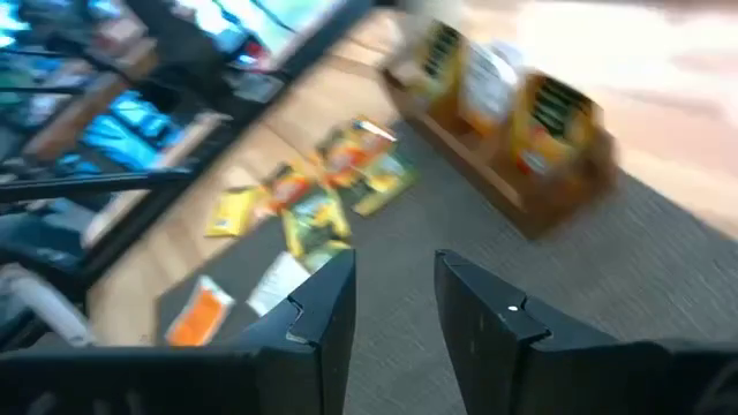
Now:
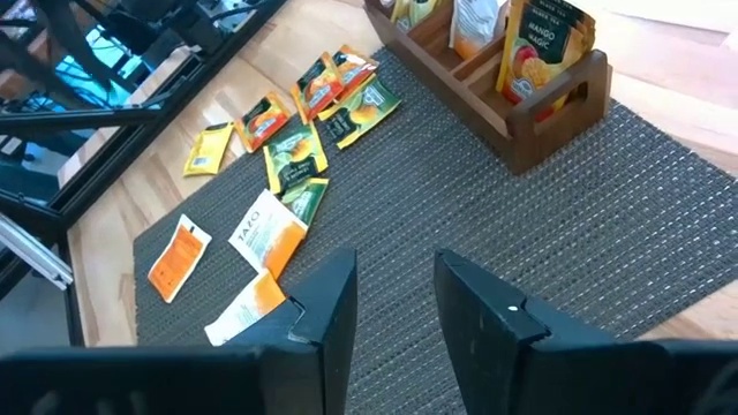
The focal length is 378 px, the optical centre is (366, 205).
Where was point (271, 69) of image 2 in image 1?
[293, 136]
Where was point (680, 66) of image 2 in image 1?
[681, 141]
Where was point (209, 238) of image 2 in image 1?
[228, 299]
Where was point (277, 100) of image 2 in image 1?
[299, 166]
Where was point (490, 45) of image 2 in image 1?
[501, 122]
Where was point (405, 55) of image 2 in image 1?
[421, 128]
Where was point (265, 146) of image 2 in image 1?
[287, 210]
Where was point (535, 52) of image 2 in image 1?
[545, 130]
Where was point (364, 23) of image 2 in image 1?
[382, 97]
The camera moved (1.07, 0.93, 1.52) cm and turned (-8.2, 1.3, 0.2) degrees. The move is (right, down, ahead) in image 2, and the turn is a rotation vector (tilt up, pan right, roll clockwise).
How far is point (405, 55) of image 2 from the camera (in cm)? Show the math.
Same point in image 1: (421, 128)
Lens distortion: small
Corrected for the turn = (421, 128) rotated by (8.2, -1.3, -0.2) degrees = (414, 70)
Disparity in y = 70 - 55 = 15 px
Pixels from centre = 70 - 205 = -135 px
Depth = (focal length * move down - pixels from centre * move ahead) / disparity = (378 * 0.93 - (-135) * 1.52) / 15 = (351.54 - (-205.2)) / 15 = 556.74 / 15 = 37.1 cm
